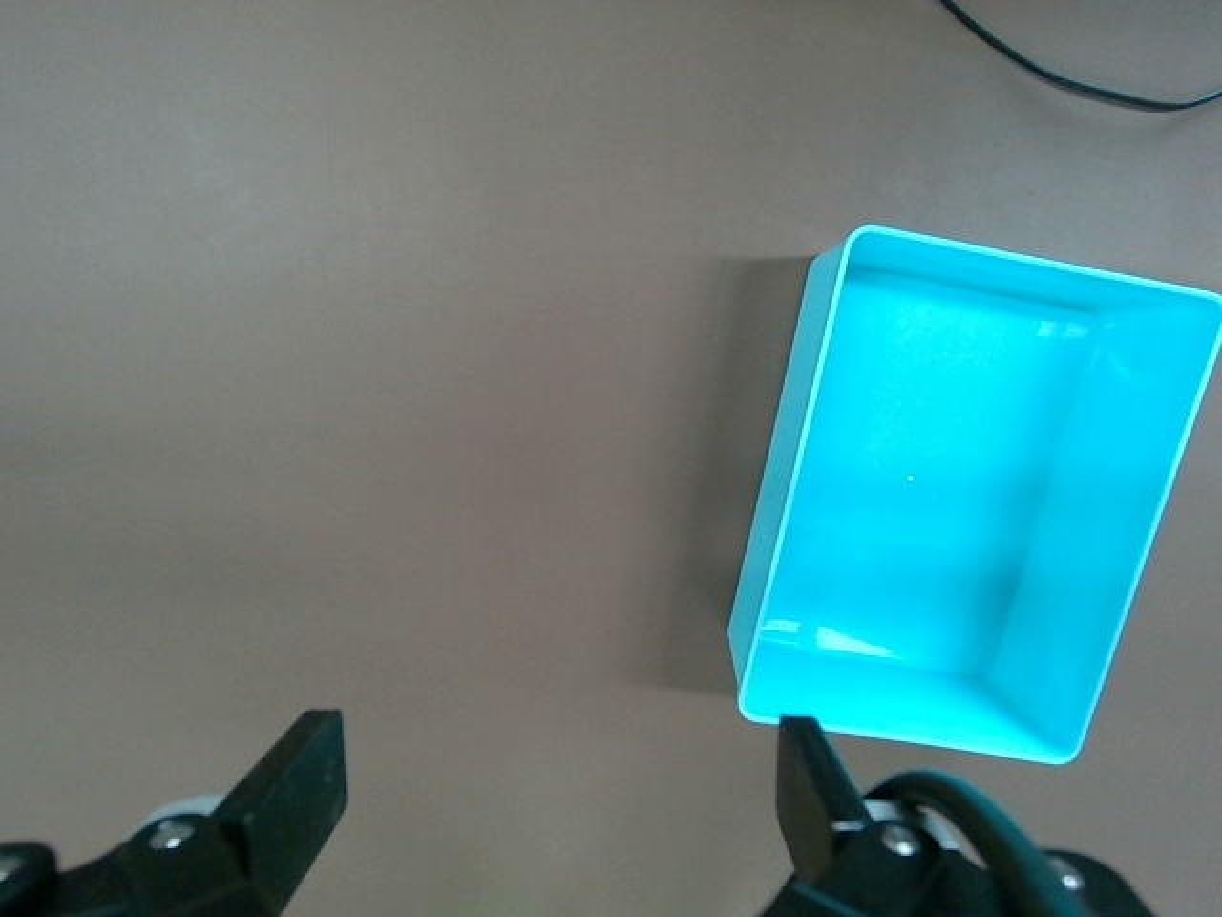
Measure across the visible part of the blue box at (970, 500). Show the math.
True size ≈ 32.2 cm
Edges: (916, 742), (1025, 256)
Size in pixels = sqrt((1025 - 916)^2 + (742 - 256)^2) = 498 px
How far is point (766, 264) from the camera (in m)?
0.526
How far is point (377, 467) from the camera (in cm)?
54.8
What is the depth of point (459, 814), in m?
0.609
